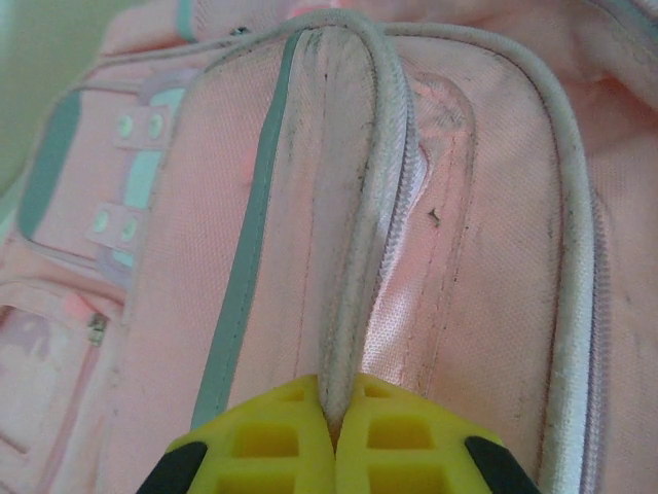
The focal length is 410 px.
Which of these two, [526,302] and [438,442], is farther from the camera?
[526,302]

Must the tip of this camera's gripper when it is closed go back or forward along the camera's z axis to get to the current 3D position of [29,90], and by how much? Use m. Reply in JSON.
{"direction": "forward", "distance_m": 0.247}

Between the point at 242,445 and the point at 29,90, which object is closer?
the point at 242,445

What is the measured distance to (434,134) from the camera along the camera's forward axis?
0.11 metres

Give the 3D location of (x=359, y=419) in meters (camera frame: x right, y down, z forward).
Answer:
(0.005, 0.030, 0.071)

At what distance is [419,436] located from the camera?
0.07 metres

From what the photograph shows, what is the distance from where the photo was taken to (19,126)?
0.35m

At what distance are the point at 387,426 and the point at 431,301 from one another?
0.136ft

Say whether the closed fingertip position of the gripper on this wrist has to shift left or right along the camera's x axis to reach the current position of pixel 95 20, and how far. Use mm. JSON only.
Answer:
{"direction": "left", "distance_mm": 208}

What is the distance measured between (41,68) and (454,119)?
0.38 m

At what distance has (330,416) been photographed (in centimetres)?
7.2

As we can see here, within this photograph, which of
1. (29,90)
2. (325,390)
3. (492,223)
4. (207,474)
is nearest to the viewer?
(207,474)

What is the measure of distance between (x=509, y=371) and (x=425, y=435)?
0.04 meters

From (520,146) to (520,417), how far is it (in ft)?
0.22

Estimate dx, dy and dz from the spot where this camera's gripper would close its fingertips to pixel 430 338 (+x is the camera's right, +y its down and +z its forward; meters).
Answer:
(0.025, -0.011, 0.011)

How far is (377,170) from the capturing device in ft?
0.27

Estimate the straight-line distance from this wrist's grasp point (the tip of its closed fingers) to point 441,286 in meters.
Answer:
0.04

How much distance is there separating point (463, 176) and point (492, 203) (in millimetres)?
10

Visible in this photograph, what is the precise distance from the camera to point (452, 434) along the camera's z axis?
0.213ft

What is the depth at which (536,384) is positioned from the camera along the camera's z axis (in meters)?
0.09

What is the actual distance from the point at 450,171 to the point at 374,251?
0.04 metres

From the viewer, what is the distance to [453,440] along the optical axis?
0.06m

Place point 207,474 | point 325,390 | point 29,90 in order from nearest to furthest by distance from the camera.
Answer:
point 207,474, point 325,390, point 29,90

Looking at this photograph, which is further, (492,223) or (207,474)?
(492,223)

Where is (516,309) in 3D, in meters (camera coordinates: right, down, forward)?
(0.045, 0.015, 0.096)

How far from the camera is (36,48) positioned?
328mm

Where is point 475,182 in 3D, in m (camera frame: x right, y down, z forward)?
(0.038, -0.017, 0.105)
